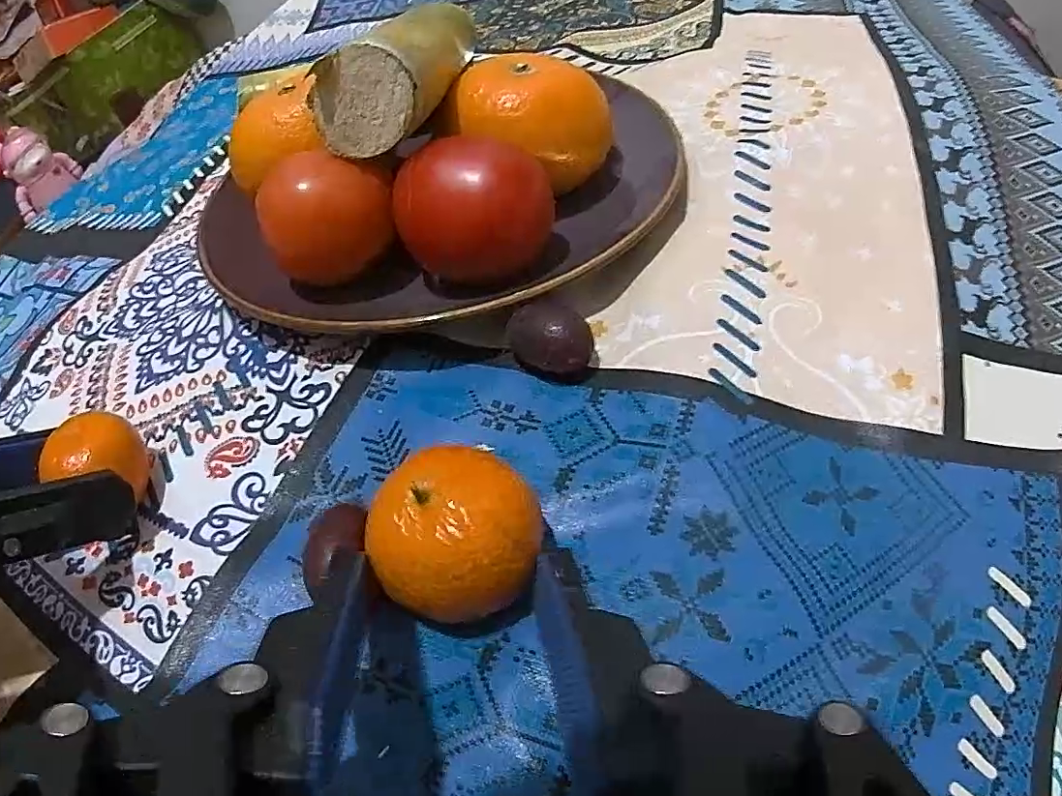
Input: To move the pink toy away from the middle of the image, do I slide it left or right?
Output: left
Input: Someone meant to say 'the right one' of the pink toy and the orange at column 455, row 525, as the camera sees them, but said 'the left one' by mistake. Which did they intend, the orange at column 455, row 525 or the pink toy?
Output: the orange
Input: If you crop this photo a little at a time from the top edge, which of the pink toy or the orange at column 455, row 525 gets cut off first?
Output: the pink toy
Input: Towing the orange at column 455, row 525 and the pink toy away from the lens together, is the orange at column 455, row 525 the trailing one?
Output: yes
